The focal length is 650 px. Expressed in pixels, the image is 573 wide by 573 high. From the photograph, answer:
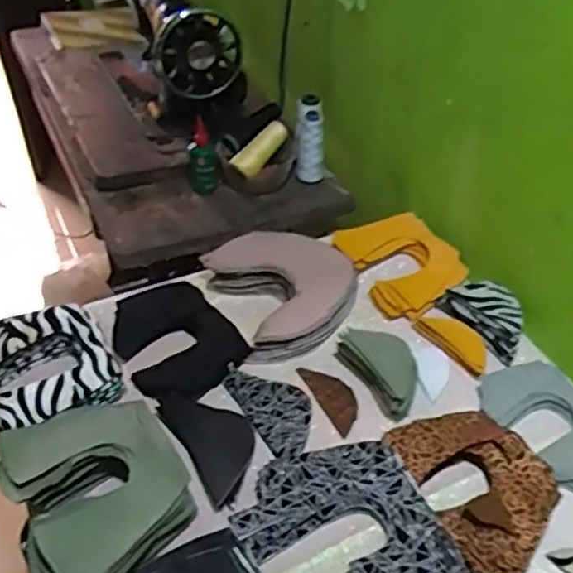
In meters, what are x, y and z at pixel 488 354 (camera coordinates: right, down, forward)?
(0.245, 0.083, 0.773)

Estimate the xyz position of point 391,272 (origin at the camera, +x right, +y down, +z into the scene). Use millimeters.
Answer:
(146, -19, 905)

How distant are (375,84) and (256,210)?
0.263m

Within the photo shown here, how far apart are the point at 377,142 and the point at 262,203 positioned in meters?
0.200

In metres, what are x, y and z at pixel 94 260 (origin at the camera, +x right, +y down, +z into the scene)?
(-0.504, -0.067, 1.774)

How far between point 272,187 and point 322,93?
196mm

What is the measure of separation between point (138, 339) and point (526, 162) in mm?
500

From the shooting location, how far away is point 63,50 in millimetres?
1348

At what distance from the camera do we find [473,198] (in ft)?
2.706

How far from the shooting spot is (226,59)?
103.6 centimetres

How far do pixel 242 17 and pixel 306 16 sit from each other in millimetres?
306

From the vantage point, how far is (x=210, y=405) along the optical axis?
0.739m

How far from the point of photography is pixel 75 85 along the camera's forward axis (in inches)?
50.17

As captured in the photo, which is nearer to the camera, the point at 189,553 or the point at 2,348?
the point at 189,553

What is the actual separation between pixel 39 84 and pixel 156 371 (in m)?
0.719

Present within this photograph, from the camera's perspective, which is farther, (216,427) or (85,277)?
(85,277)

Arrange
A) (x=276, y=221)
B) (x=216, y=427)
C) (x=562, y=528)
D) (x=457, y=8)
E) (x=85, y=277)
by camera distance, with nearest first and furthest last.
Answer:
(x=562, y=528) → (x=216, y=427) → (x=457, y=8) → (x=276, y=221) → (x=85, y=277)

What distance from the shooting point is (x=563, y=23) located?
2.184 feet

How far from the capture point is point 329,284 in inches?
32.50

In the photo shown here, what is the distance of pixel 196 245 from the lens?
96.3cm

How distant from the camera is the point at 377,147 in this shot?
1015mm

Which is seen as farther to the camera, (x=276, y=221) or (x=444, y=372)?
(x=276, y=221)

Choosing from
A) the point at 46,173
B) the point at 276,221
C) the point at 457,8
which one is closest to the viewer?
the point at 457,8
